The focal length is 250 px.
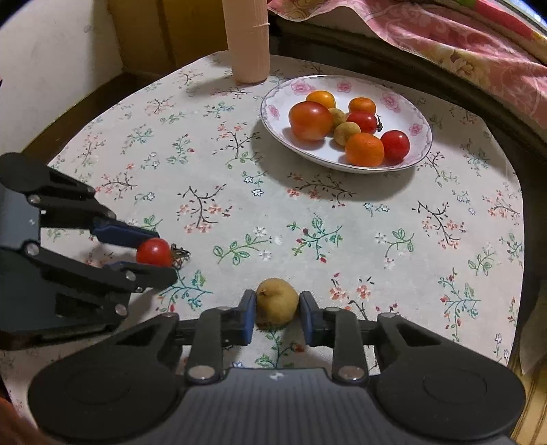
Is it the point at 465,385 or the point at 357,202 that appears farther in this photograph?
the point at 357,202

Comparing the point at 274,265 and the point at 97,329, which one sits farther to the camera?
the point at 274,265

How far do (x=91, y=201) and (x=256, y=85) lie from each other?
0.956ft

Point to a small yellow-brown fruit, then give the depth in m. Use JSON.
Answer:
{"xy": [277, 301], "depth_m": 0.134}

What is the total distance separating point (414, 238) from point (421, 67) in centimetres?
23.9

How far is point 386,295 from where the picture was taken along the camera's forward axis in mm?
169

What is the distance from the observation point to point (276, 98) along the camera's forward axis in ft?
0.85

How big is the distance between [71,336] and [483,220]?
0.33m

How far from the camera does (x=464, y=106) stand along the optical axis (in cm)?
22.6

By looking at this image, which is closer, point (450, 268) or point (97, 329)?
point (97, 329)

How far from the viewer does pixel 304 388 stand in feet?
0.17

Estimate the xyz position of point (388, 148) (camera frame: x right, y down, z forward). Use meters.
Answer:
(0.102, -0.082, 0.207)

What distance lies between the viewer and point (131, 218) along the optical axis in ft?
0.70

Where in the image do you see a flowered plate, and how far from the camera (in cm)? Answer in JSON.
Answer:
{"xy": [415, 119], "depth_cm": 23.5}

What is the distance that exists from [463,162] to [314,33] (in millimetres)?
287

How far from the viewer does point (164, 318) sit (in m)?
0.09

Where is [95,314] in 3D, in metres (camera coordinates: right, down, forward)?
(-0.087, 0.037, 0.096)

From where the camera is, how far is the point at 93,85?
720 millimetres

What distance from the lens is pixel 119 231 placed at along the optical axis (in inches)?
6.04
